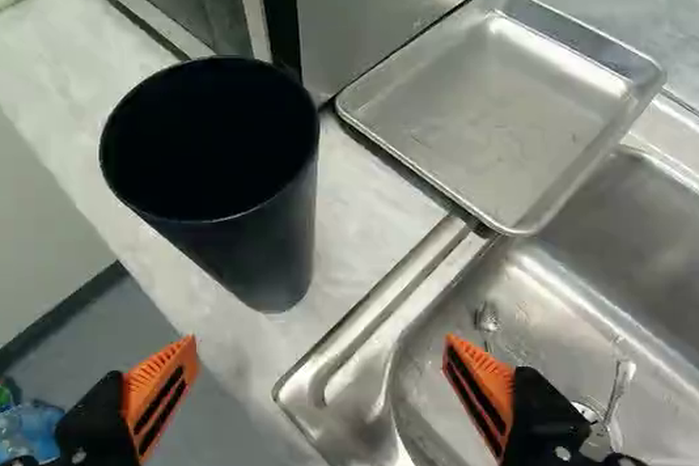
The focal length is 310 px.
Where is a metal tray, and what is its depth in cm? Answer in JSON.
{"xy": [491, 114], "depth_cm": 34.2}
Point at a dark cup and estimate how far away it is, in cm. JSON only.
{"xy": [272, 238], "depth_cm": 13.9}
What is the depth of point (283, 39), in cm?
22.9
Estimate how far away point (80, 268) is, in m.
1.000
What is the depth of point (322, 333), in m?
0.263
